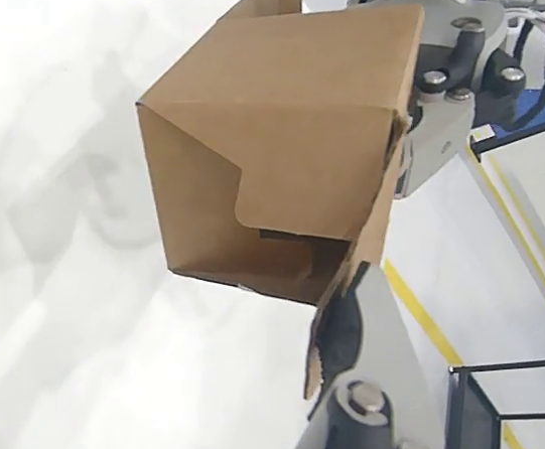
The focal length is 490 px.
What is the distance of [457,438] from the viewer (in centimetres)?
207.3

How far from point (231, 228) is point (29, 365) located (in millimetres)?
142

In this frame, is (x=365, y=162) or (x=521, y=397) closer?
(x=365, y=162)

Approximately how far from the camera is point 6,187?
9.78 inches

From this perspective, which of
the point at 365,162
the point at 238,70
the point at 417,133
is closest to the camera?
the point at 365,162

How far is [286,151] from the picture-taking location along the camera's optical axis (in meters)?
0.150

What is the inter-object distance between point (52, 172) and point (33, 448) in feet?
0.529

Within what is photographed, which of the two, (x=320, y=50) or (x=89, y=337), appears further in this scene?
(x=89, y=337)

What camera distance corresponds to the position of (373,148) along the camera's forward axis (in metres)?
0.144

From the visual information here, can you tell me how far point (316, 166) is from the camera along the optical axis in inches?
5.88

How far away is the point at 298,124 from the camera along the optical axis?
14.7 centimetres

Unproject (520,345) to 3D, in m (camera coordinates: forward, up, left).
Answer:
(3.059, -0.658, -1.297)

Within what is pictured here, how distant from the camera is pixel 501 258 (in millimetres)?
3229

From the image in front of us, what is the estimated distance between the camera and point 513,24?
302 mm

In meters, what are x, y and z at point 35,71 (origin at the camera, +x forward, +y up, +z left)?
(0.287, 0.101, 0.148)

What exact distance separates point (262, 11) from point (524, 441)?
9.696 feet

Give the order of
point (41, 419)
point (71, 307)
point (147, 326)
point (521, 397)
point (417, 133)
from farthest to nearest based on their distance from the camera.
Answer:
1. point (521, 397)
2. point (147, 326)
3. point (71, 307)
4. point (41, 419)
5. point (417, 133)

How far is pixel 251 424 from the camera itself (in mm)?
377

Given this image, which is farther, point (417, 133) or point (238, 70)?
point (417, 133)

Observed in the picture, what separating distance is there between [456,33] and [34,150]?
0.725 feet

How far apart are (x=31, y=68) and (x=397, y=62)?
229 mm

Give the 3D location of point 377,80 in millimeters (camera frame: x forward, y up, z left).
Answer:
(154, 41, -29)

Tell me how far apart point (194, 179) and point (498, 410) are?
261.3cm
